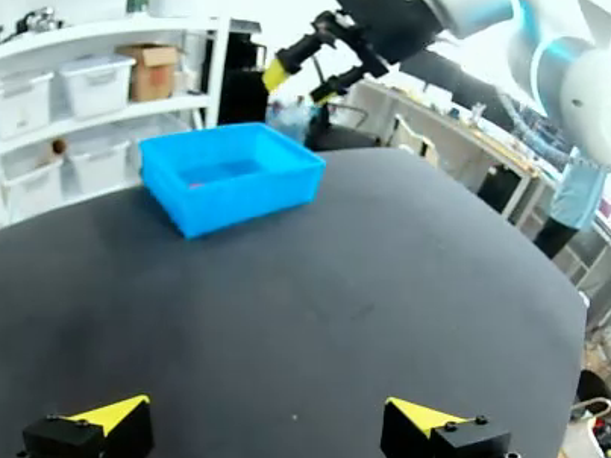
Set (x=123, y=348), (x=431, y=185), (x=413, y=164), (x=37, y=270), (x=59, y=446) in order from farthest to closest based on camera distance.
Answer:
(x=413, y=164), (x=431, y=185), (x=37, y=270), (x=123, y=348), (x=59, y=446)

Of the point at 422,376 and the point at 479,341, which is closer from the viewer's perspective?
the point at 422,376

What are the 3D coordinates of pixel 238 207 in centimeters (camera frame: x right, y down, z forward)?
(-8.5, -2.9, 40.6)

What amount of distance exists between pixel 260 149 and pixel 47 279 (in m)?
0.410

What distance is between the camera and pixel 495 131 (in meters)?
2.470

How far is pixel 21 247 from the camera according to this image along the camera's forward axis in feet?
0.939

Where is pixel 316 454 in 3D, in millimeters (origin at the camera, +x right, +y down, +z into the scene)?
(13, 177, 209)

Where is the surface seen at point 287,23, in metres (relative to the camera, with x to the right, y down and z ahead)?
(-0.077, -1.478, 1.942)

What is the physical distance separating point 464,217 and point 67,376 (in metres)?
0.748

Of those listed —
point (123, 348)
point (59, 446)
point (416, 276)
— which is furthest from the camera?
point (416, 276)

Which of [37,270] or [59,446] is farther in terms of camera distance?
[37,270]

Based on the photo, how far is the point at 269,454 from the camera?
0.201 m

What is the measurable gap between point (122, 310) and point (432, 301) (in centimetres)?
37.7

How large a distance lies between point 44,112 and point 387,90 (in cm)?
241.7

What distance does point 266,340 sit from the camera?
287 mm

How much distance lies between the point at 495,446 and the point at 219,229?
15.16 inches

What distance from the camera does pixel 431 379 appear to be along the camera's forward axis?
297mm

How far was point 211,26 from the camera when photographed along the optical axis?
1235mm

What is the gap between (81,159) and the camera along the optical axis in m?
1.172

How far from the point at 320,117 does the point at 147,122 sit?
0.941 m

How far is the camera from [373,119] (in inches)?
112.43

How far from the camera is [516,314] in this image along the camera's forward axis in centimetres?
43.8
